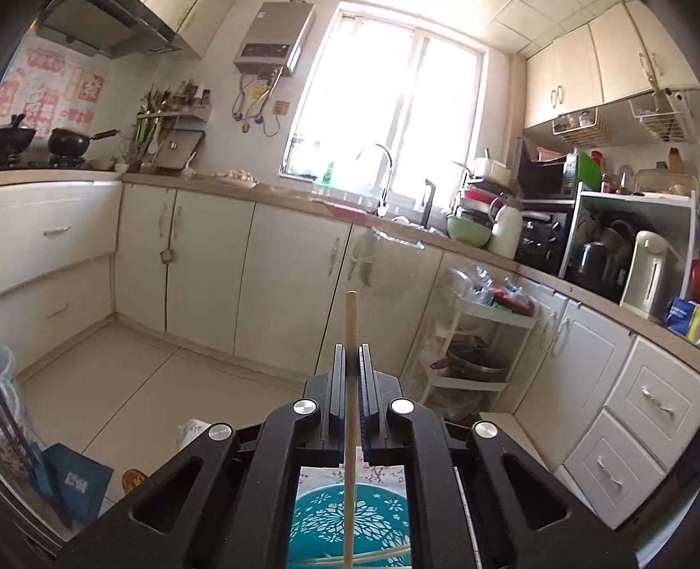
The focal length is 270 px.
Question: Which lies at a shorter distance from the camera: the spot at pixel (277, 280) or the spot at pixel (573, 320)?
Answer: spot at pixel (573, 320)

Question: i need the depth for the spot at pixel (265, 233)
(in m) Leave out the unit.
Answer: 0.965

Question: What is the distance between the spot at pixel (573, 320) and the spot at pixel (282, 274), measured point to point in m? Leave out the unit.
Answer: 1.053

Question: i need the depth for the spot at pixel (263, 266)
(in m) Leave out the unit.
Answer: 0.997

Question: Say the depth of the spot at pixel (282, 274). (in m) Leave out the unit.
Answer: 1.008

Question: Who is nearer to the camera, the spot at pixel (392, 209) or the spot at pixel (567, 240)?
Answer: spot at pixel (567, 240)

